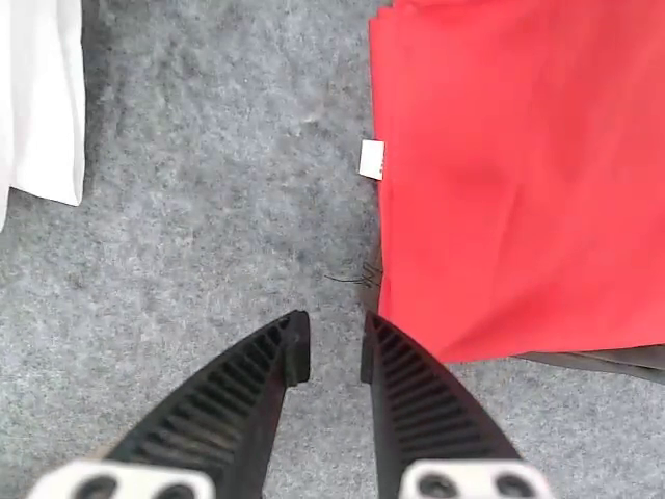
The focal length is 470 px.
In terms of depth, which comes first from the camera: the dark garment at [613, 360] or the spot at [452, 300]? The spot at [452, 300], I think.
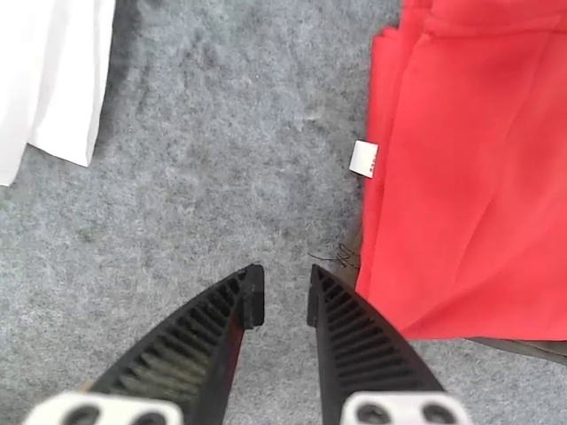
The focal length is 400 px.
In terms of depth, which comes first from the camera: the spot at [491, 402] or the red shirt at [469, 159]? The red shirt at [469, 159], I think.
